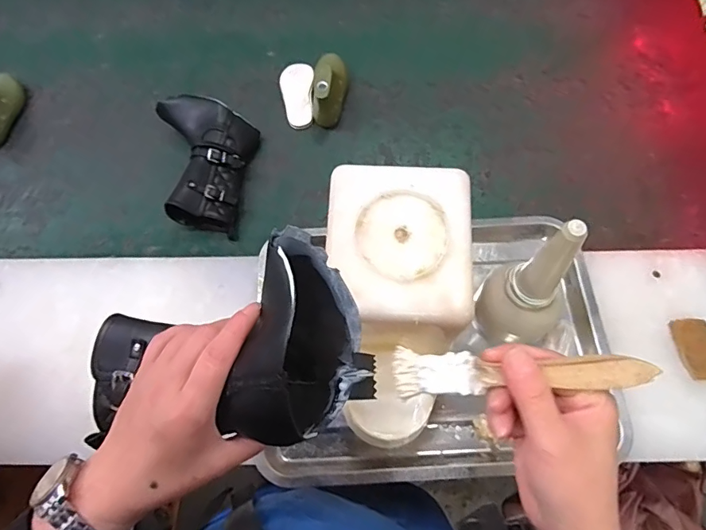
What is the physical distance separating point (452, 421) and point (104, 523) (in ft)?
1.135

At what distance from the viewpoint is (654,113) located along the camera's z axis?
2.385 feet

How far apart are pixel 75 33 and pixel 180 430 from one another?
0.893 metres

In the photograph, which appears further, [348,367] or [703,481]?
[703,481]

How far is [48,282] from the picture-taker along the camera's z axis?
57.5 centimetres

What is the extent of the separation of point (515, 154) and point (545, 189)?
7.6 cm

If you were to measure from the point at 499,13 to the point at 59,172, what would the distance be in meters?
0.815

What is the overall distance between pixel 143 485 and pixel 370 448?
274 millimetres

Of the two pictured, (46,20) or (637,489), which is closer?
(46,20)

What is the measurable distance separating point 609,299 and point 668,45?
1.733ft

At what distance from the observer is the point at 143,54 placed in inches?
31.63

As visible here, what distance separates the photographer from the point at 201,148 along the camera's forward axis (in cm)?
67.5

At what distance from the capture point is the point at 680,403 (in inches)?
20.02

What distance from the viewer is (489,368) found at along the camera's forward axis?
0.270 m

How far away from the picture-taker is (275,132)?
28.74 inches

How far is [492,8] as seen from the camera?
87.0 cm

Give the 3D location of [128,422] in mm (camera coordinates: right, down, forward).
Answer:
(-135, 95, 278)

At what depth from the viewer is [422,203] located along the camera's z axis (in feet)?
1.354

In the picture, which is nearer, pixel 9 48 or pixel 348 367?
pixel 348 367

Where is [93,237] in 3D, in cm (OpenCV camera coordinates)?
(-36.9, -3.9, 65.5)

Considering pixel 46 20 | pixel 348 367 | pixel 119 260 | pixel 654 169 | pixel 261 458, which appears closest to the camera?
pixel 348 367

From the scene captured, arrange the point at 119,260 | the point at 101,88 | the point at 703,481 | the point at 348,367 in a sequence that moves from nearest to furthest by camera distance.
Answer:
the point at 348,367
the point at 119,260
the point at 101,88
the point at 703,481

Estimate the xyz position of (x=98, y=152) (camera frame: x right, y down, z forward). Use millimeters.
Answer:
(-393, -173, 710)
